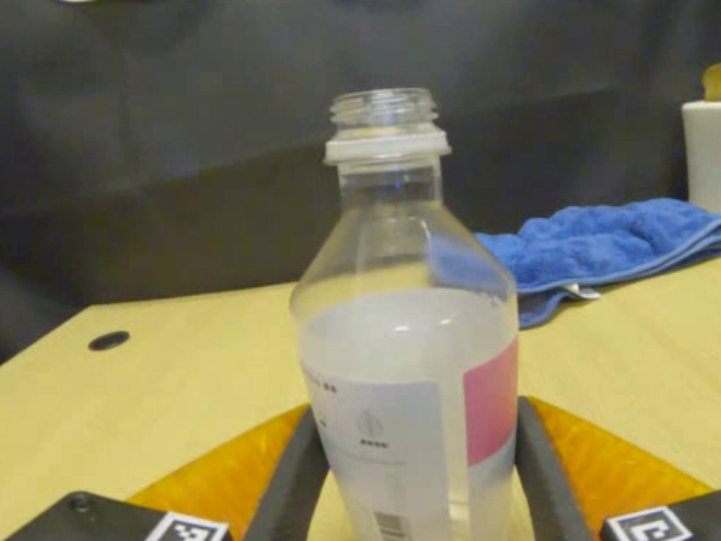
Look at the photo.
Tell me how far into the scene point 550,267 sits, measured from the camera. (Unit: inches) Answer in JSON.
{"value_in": 15.8}
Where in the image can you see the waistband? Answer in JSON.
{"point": null}
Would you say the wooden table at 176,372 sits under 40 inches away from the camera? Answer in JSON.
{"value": true}
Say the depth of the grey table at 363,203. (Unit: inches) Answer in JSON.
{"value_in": null}
